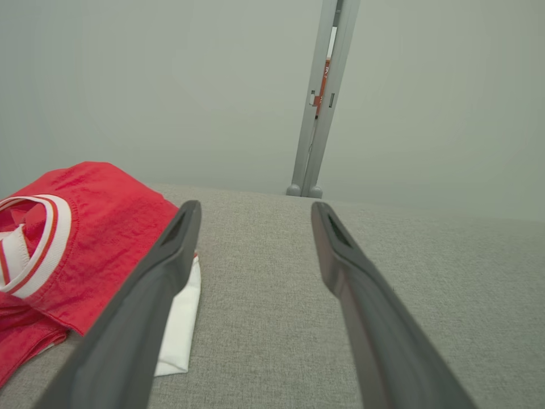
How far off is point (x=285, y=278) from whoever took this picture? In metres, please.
Point (x=285, y=278) sits about 0.296m away.
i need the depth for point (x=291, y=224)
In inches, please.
15.2in.
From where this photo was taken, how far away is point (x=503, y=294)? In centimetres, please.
It's roughly 32.3cm from the lens.
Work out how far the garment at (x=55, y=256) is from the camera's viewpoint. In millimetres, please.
Approximately 191mm.
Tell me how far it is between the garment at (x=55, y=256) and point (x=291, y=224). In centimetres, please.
I'd say 27.1cm.
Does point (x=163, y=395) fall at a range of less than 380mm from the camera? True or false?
True
